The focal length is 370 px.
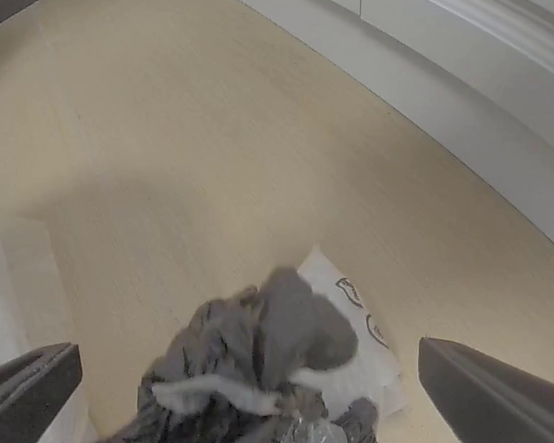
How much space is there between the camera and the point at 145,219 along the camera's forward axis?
1.009 feet

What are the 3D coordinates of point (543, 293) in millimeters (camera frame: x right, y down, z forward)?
(201, 60, 248)

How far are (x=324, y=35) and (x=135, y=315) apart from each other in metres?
0.317

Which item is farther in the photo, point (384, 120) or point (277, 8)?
point (277, 8)

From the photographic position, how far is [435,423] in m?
0.221

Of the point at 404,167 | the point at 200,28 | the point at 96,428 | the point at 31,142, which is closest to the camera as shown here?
the point at 96,428

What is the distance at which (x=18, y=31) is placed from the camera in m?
0.499

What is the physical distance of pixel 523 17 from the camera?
0.535 ft

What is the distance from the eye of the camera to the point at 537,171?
22.9 cm

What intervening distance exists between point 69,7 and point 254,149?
0.486m

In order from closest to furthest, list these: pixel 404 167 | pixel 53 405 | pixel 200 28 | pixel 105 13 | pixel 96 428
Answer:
pixel 53 405 → pixel 96 428 → pixel 404 167 → pixel 200 28 → pixel 105 13

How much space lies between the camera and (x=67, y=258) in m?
0.297

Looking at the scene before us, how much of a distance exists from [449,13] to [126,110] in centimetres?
32.7

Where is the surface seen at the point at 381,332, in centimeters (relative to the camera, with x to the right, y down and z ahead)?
(7.2, 7.7, 25.0)

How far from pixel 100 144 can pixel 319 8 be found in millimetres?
263

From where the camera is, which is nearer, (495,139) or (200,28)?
(495,139)

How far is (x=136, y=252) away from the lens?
294mm

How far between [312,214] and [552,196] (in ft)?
0.592

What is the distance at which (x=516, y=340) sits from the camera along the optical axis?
0.237m

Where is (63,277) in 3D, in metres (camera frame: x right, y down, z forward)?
(-0.181, 0.053, 0.288)

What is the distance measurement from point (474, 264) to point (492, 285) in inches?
0.80

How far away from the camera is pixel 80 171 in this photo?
0.339 meters

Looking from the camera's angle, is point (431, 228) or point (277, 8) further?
point (277, 8)
